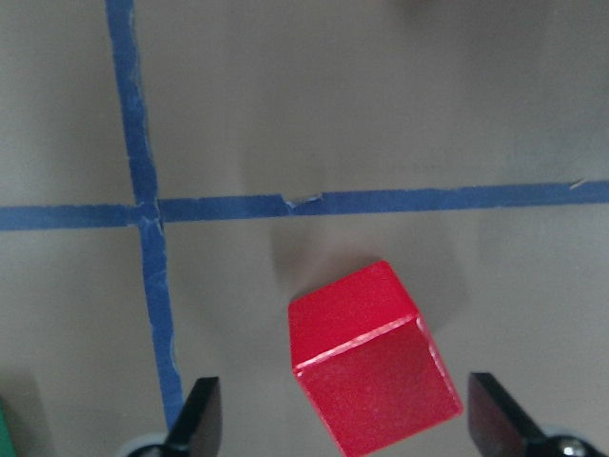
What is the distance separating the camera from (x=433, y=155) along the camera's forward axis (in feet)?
0.59

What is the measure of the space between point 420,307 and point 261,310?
7.2cm

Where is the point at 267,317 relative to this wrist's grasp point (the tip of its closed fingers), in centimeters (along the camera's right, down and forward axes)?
(-3.0, -1.8, 3.8)

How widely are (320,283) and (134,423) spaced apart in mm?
113

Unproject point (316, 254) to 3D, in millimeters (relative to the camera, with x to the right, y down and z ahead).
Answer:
(4, 11, 190)

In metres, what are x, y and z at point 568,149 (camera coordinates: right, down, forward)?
(0.109, -0.033, 0.183)

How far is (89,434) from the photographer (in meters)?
0.21

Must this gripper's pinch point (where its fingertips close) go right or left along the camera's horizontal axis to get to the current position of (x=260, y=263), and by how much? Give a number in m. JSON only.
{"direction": "left", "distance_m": 0.033}

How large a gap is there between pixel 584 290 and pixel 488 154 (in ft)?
0.28

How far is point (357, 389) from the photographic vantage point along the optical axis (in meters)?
0.16

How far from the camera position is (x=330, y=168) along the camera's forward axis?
178 mm

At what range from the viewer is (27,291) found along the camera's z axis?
0.608ft

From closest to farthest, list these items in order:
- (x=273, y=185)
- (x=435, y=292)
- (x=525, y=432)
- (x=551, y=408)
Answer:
(x=525, y=432), (x=273, y=185), (x=435, y=292), (x=551, y=408)

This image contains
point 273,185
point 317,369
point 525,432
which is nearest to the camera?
point 525,432

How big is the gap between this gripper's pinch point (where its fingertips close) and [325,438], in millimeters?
79

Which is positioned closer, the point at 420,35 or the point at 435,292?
the point at 420,35

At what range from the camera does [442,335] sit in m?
0.21

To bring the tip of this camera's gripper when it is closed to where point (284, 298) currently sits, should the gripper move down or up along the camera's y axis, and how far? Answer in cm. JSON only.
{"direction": "up", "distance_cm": 2.7}

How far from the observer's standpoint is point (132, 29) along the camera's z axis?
0.16 m

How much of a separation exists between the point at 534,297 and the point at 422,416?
0.09 metres

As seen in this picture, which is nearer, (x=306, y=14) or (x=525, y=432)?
(x=525, y=432)

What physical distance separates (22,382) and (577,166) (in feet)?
0.86

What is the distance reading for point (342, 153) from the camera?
177mm

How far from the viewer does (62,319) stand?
191mm

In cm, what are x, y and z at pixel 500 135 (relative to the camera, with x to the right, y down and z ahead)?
(7.9, -3.8, 17.9)

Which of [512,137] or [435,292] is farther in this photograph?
[435,292]

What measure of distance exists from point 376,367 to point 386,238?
0.06 m
